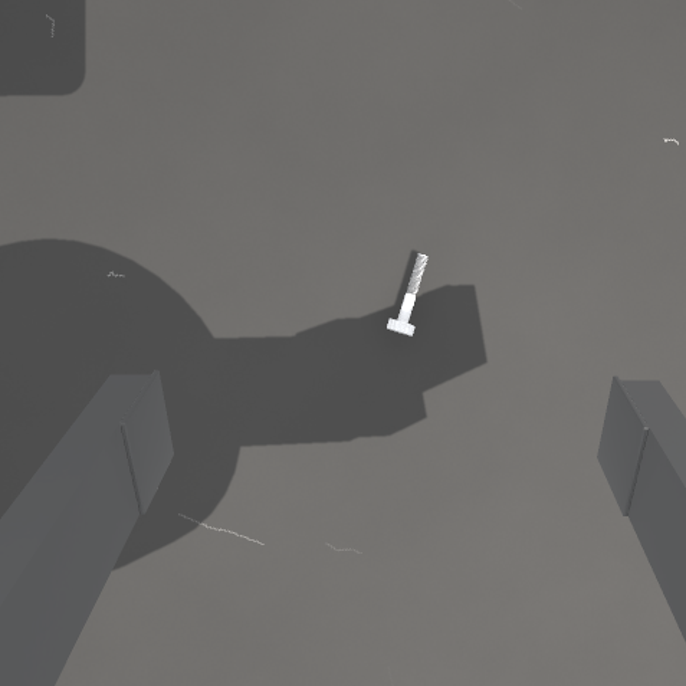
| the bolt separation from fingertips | 5.4 centimeters |
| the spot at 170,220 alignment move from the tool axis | 5.6 centimeters left, 2.0 centimeters up |
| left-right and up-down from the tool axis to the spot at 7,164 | 9.4 centimeters left, 3.4 centimeters up |
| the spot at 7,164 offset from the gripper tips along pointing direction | 6.2 centimeters |
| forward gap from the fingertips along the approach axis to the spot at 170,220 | 6.0 centimeters |
